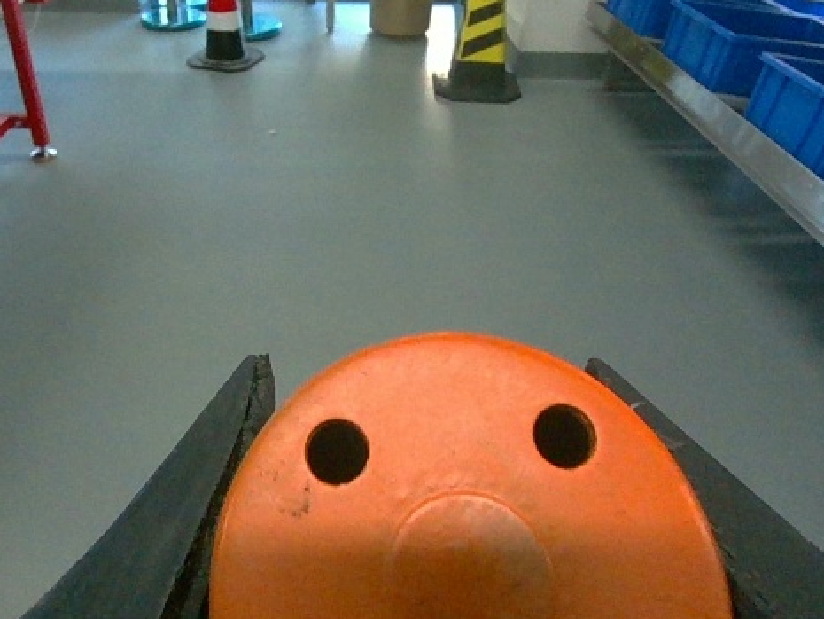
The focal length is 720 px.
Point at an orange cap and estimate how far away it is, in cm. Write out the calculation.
Pixel: (452, 485)
Opposite edges: (233, 485), (688, 485)
Size in pixels = 688 − 233 = 455 px
Actual size ≈ 4.3 cm
Distance from the camera = focal length × actual size ÷ size in pixels = 720 × 4.3 ÷ 455 = 6.8 cm
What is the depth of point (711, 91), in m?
2.110
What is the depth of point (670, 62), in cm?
230.8
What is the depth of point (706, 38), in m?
2.149
